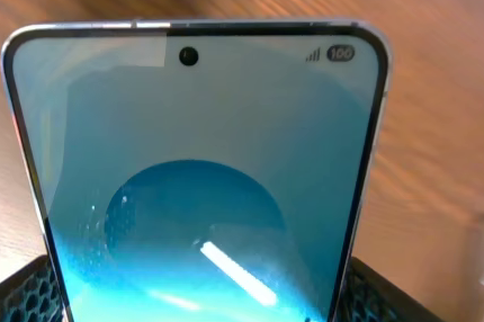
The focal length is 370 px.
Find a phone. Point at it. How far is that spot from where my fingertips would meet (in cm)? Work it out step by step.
Where the fingertips would meet: pixel (189, 279), depth: about 9.5 cm
Phone: pixel (196, 122), depth: about 7.0 cm
Ahead = object depth - fingertip depth = 7.0 - 9.5 = -2.5 cm
Right of the fingertips: about 0.2 cm
Down from the fingertips: about -3.9 cm
Total distance = sqrt(ahead^2 + right^2 + down^2) = sqrt((-2.5)^2 + 0.2^2 + (-3.9)^2) = 4.6 cm
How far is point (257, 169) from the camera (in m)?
0.07
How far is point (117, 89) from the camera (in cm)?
6.8
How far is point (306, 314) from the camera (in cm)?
9.1
